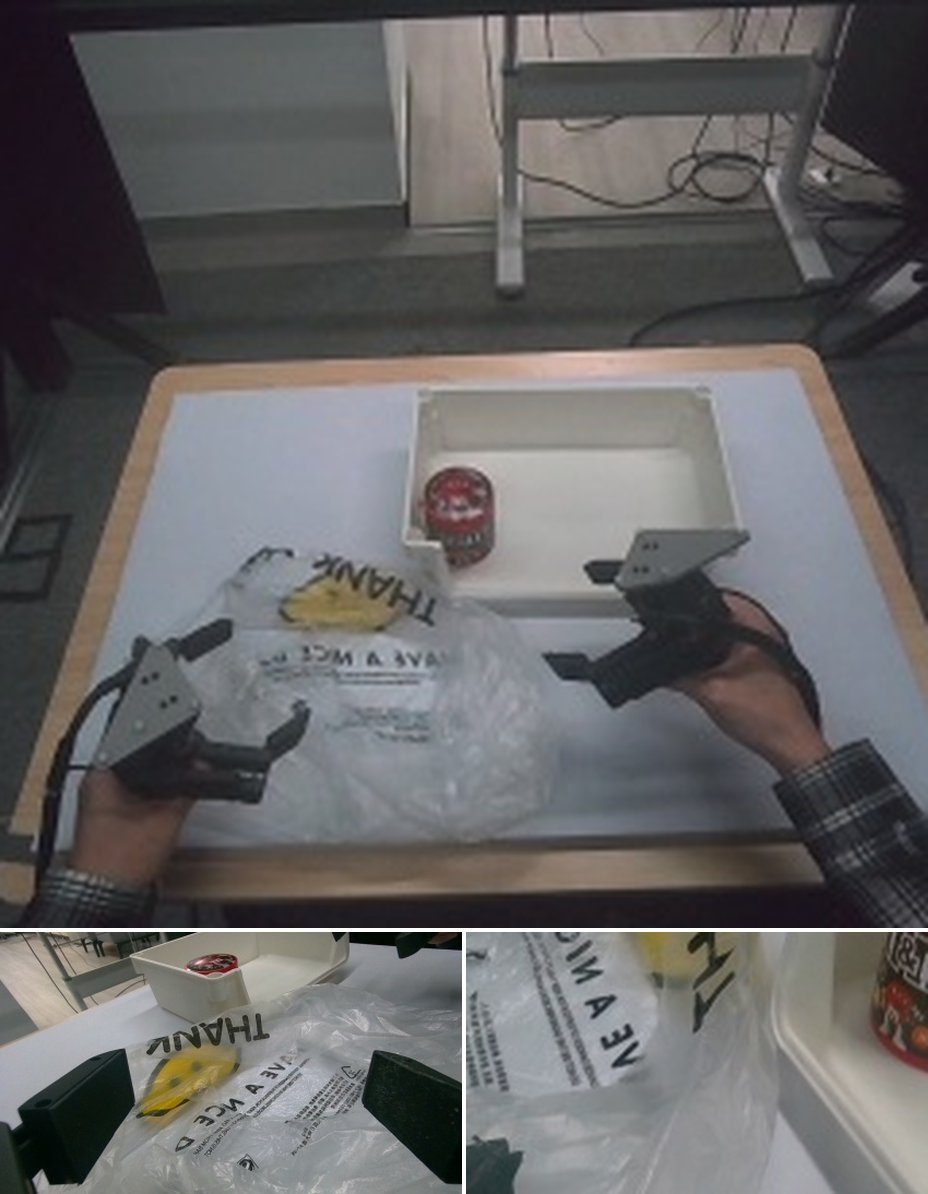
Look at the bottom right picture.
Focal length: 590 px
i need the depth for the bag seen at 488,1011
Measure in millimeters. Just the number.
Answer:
265
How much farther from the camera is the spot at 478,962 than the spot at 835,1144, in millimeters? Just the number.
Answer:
96
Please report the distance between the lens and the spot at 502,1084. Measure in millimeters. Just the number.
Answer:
236
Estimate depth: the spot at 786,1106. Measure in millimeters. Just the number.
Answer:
218
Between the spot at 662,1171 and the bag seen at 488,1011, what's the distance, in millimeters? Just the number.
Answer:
154
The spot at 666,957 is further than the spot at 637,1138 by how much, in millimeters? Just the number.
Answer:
88
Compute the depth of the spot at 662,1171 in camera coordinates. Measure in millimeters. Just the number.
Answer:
144
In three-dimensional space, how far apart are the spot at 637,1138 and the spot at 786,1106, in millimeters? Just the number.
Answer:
69
